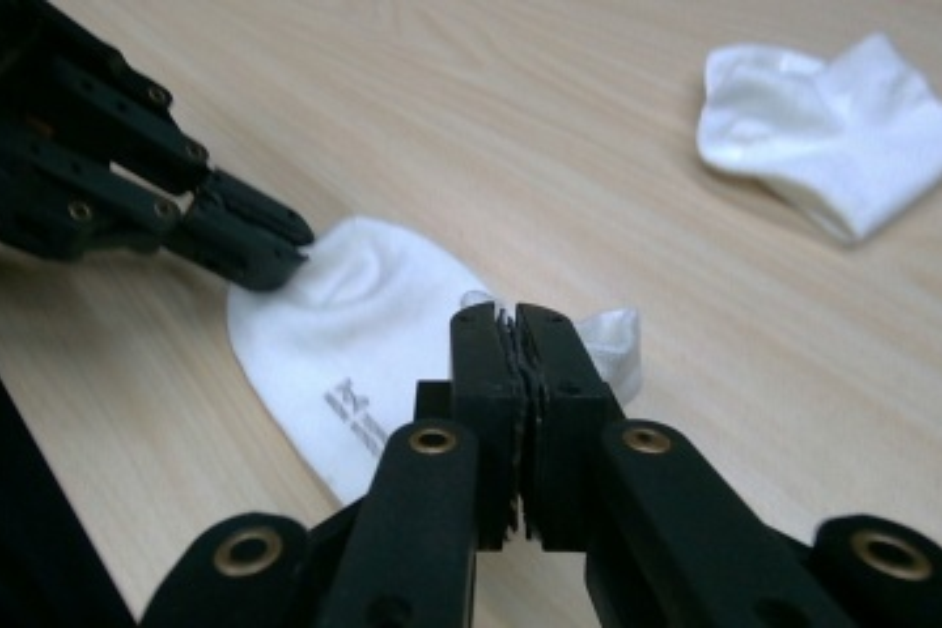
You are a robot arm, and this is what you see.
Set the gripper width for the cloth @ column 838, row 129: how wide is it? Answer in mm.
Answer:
99 mm
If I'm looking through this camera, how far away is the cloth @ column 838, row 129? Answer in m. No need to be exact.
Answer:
0.21 m
